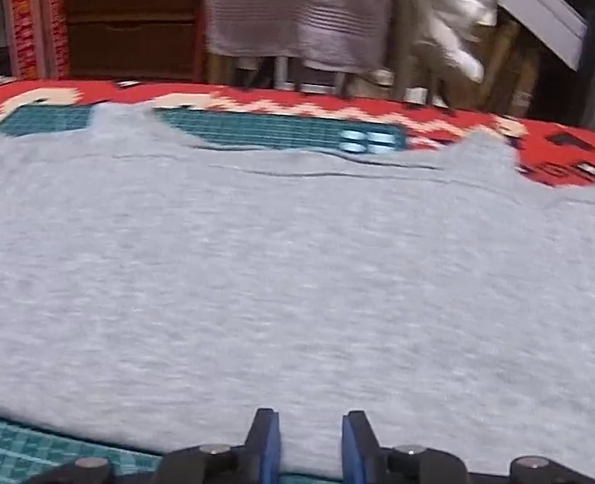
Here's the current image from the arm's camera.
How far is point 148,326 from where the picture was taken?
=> Roughly 0.210 metres from the viewpoint.
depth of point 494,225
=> The camera is 0.277 metres from point 494,225.
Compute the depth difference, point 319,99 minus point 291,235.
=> It's 0.175 metres farther away.
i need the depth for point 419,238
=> About 0.259 metres from the camera.
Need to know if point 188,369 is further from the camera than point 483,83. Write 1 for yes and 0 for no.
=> 0
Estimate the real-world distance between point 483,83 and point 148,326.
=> The distance is about 1.421 metres.
